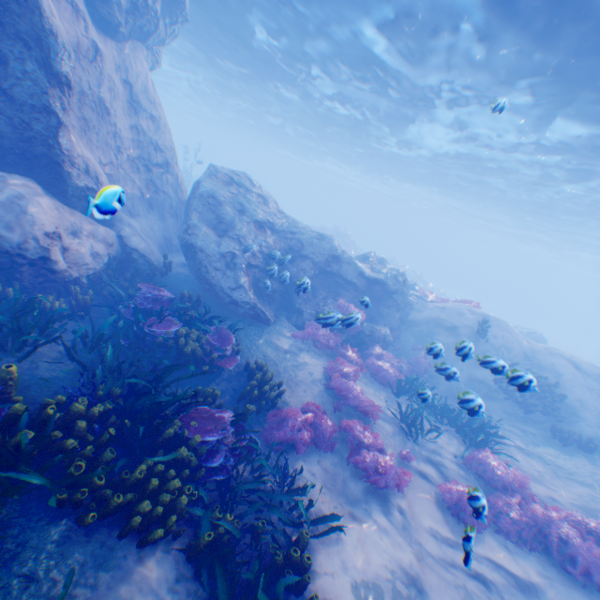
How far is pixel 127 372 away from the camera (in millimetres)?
6309

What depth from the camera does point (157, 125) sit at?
41.3ft

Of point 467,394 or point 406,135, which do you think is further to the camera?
point 406,135

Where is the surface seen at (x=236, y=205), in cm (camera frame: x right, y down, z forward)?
(-269, -400, 1275)

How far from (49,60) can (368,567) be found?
39.8 ft

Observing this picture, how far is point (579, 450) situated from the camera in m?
11.2

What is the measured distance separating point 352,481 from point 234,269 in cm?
747

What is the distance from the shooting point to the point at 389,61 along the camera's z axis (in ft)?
46.8

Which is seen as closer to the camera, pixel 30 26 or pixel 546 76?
pixel 30 26

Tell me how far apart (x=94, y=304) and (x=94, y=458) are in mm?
5424

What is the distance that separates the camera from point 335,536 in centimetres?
545

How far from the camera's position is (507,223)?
135 feet

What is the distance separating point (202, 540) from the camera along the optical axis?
422 centimetres

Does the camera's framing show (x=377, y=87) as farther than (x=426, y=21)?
Yes

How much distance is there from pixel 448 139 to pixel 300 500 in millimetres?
23494

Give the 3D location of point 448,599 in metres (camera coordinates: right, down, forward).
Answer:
(2.52, 5.09, 5.10)

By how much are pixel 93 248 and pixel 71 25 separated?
20.6ft

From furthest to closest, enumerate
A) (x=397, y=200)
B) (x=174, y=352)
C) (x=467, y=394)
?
(x=397, y=200) > (x=174, y=352) > (x=467, y=394)

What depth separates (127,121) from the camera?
36.7 ft

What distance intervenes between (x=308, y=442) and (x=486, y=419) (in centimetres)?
880

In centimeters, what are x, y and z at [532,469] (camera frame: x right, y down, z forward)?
(731, 533, 945)

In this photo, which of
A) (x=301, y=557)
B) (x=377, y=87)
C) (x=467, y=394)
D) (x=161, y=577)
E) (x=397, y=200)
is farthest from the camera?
(x=397, y=200)

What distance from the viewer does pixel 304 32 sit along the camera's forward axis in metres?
14.5
